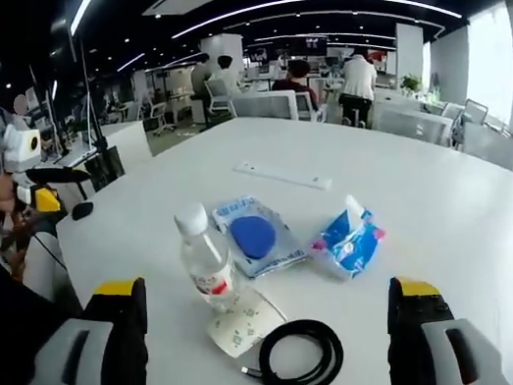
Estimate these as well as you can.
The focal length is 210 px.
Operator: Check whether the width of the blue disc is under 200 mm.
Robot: Yes
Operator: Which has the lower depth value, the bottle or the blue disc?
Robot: The bottle.
